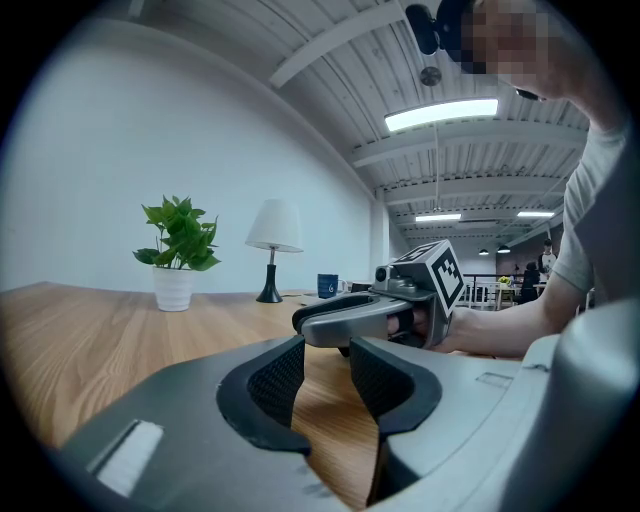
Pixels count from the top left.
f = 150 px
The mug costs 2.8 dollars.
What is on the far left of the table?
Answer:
A potted green plant
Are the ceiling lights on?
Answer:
Yes, the ceiling lights are on.
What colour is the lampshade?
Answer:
The lampshade is white.
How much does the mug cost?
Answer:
The mug costs 2.8 dollars.
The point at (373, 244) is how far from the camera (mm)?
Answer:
approximately 2612 mm
